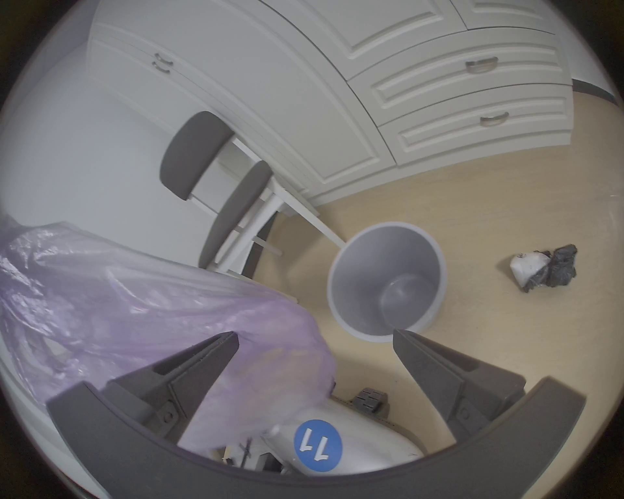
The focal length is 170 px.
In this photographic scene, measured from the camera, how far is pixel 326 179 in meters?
0.77

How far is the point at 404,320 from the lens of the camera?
0.42 meters

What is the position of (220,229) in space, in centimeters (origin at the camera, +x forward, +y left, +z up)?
(44.5, 26.3, 5.9)

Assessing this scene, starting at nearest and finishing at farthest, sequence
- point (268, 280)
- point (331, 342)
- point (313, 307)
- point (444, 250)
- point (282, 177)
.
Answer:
1. point (444, 250)
2. point (331, 342)
3. point (313, 307)
4. point (282, 177)
5. point (268, 280)

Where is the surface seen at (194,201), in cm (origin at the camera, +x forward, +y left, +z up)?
(68.5, 56.1, 22.8)

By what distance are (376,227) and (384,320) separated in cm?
29.0

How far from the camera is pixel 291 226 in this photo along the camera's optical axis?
111.0 cm

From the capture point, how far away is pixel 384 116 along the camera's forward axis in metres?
0.43

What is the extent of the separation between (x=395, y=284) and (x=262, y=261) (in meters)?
0.91

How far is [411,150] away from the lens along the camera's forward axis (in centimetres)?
51.2

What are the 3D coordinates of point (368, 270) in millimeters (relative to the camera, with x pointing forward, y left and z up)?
(425, -146, -54)

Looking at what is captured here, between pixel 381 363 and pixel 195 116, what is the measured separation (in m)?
1.09

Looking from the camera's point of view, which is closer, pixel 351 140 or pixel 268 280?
pixel 351 140

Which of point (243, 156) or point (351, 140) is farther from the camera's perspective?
point (243, 156)

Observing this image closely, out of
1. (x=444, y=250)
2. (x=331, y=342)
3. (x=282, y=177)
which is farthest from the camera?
(x=282, y=177)

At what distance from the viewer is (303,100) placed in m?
0.45

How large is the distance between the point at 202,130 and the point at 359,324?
0.86 m

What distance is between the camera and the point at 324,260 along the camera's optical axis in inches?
29.43

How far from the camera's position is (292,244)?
1.00 meters

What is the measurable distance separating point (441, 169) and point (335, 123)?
1.466 ft

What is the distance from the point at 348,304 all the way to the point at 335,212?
23.29 inches

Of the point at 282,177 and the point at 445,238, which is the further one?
the point at 282,177

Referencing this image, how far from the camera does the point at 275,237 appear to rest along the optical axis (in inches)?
47.16
